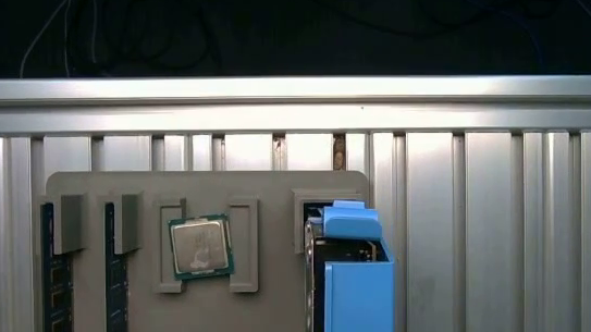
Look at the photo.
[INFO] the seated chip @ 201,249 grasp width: 4 centimetres.
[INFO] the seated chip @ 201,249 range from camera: 26 centimetres.
